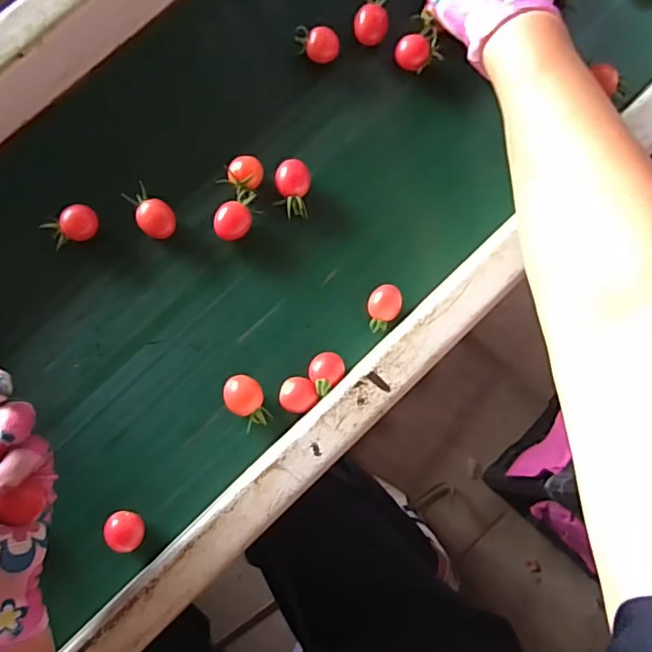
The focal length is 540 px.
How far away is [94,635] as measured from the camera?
0.305 m

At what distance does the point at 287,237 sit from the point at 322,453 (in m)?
0.170

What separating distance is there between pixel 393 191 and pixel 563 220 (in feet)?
0.495

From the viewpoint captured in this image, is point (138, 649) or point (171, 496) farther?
point (171, 496)

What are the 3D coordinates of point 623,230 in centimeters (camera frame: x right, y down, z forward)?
(15.4, -4.8, 29.9)

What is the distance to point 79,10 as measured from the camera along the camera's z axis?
1.260ft

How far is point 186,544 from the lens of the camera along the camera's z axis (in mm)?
322

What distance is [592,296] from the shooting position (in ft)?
1.004

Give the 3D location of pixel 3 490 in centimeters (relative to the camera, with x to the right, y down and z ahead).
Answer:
(-16.5, 8.4, 25.5)

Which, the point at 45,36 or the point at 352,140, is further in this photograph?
the point at 352,140

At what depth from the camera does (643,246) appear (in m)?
0.290

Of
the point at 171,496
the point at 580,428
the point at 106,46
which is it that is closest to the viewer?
the point at 580,428

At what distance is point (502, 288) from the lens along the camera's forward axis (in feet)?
1.229

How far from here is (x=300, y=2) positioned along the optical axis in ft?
1.481

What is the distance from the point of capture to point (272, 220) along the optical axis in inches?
16.46

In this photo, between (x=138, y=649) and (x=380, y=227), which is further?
(x=380, y=227)

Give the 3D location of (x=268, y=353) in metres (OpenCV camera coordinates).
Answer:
(-0.044, 0.022, 0.402)

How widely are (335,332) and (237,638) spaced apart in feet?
2.048

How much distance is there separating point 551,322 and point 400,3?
292mm

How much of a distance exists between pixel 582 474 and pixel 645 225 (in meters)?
0.130

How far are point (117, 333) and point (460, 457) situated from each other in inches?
28.86

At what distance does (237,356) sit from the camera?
39.8cm

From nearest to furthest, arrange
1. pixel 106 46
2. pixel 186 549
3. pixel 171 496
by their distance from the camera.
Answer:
pixel 186 549 → pixel 171 496 → pixel 106 46
